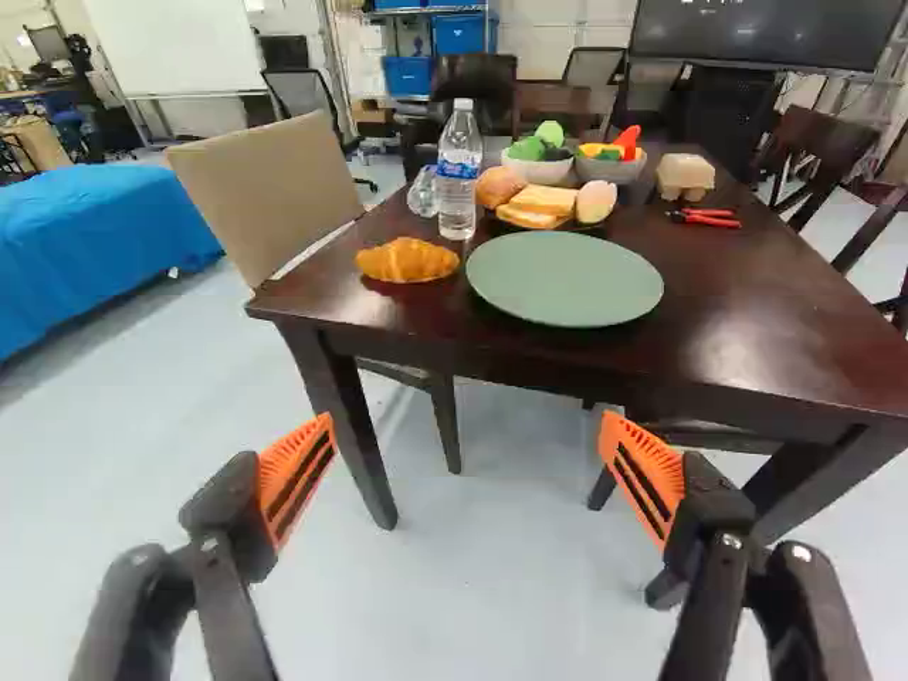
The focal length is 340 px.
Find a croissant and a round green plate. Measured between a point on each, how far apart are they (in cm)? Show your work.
Croissant: at (406, 260), depth ≈ 44.7 cm
Round green plate: at (563, 280), depth ≈ 45.9 cm
Difference in the image plane ≈ 21.3 cm
Depth difference = 45.9 - 44.7 = 1.2 cm
Total distance = sqrt(difference in the image plane^2 + depth difference^2) = sqrt(21.3^2 + 1.2^2) = 21.3 cm
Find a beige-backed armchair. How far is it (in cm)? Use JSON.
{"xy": [271, 190], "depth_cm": 73.5}
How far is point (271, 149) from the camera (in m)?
0.720
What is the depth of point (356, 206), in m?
1.004
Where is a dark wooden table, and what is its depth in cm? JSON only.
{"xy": [737, 319], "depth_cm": 39.5}
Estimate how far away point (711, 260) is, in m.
0.512
